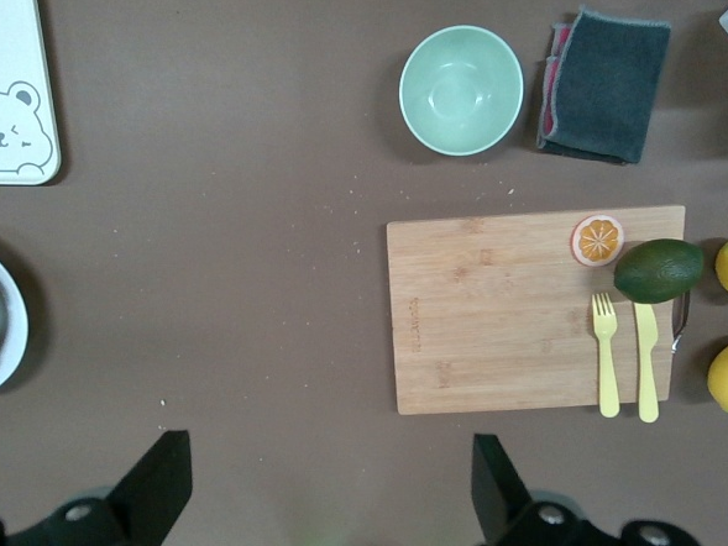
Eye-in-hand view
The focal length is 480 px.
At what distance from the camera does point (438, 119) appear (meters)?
0.508

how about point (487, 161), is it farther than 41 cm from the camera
Yes

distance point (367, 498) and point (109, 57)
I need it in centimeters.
61.8

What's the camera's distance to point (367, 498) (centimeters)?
63.7

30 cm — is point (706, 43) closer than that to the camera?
No

